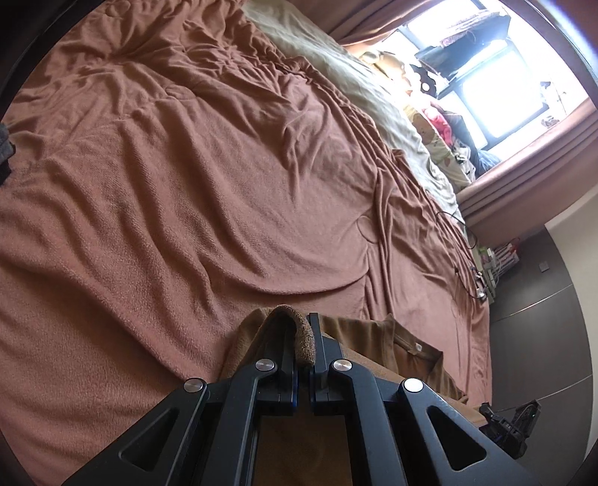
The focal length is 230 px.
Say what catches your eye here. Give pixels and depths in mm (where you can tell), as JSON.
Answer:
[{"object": "wide bed", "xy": [187, 187], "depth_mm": 193}, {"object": "glaring window", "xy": [501, 86]}]

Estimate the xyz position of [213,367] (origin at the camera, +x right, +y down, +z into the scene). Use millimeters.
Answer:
(-61, 75, 142)

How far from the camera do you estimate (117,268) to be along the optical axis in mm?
126

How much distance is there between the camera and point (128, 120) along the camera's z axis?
6.68 inches

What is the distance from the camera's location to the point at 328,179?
352mm

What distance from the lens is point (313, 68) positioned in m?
0.480

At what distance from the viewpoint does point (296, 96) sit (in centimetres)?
39.4

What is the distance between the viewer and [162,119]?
20.1 cm

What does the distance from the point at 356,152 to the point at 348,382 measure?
447 mm

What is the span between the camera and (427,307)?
1.265 feet

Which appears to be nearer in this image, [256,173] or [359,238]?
[256,173]

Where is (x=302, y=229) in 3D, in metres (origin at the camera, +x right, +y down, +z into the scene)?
(0.003, -0.036, 0.267)

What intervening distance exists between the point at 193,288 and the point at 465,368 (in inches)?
23.56

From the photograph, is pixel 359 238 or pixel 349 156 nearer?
pixel 359 238

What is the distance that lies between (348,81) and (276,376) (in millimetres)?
788

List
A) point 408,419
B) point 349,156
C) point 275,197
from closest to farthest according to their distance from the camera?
1. point 408,419
2. point 275,197
3. point 349,156

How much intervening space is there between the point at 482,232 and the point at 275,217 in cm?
183.3

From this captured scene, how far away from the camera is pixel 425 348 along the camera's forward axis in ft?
1.023
